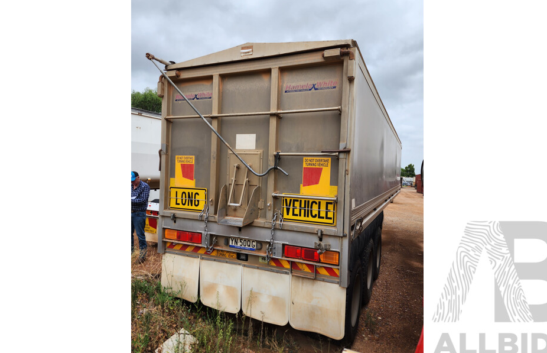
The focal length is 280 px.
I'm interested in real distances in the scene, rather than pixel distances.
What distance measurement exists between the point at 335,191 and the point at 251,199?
88 cm

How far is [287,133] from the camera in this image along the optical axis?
3.00m

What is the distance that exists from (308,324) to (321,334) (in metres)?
0.33

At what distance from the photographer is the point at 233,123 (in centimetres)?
327

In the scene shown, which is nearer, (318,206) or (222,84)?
(318,206)

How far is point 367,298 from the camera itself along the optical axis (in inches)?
161

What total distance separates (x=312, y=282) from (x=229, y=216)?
1172 millimetres

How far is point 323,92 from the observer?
286cm

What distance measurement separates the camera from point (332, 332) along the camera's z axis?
2.78m

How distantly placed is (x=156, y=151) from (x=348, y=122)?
903cm

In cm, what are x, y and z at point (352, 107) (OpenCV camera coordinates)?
(77, -67, 273)

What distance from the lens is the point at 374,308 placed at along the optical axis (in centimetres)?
420

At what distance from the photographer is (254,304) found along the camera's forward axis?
3.11 m

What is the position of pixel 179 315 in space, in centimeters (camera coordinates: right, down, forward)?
(-113, 168, 340)

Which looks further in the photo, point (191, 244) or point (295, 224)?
point (191, 244)

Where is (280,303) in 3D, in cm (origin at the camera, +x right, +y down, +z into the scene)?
(7, 137, 301)

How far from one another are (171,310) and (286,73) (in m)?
3.13

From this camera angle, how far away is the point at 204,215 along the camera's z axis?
3325 mm

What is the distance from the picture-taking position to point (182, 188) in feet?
11.6

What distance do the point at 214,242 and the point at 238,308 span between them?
81 cm
